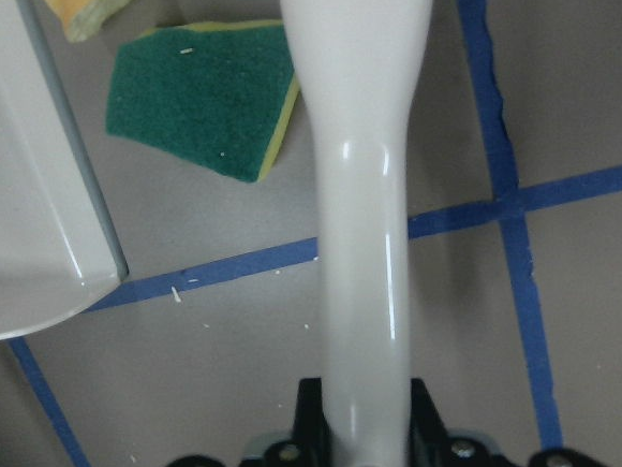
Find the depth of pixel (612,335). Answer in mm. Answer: 205 mm
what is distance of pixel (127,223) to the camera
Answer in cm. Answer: 21.9 cm
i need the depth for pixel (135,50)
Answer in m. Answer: 0.190 m
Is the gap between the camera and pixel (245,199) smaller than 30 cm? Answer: Yes
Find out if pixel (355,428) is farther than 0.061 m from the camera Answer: Yes
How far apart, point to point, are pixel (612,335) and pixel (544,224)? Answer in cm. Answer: 5.8 cm
